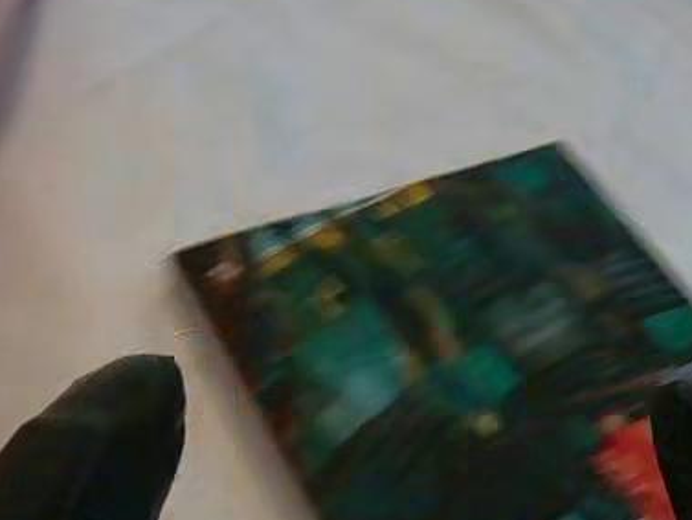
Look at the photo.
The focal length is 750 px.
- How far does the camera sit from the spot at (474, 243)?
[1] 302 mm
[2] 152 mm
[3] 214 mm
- [3]
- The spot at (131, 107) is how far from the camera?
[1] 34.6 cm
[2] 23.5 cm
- [2]
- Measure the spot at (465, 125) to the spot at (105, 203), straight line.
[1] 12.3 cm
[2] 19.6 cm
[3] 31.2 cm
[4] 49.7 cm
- [1]
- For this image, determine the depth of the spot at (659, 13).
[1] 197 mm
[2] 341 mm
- [2]
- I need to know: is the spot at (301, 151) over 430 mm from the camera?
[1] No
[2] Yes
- [1]
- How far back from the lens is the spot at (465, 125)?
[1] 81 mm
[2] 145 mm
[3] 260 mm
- [3]
